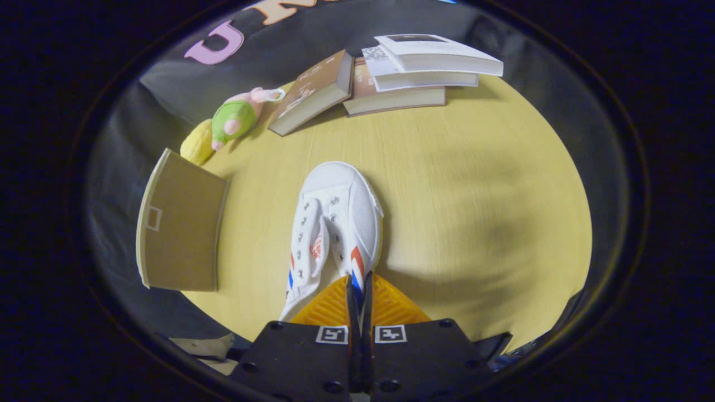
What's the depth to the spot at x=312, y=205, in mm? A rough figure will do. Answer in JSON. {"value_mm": 171}
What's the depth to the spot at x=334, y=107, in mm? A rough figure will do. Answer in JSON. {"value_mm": 294}
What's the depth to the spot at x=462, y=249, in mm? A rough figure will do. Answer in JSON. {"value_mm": 171}
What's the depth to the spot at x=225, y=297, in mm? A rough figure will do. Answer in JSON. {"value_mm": 246}
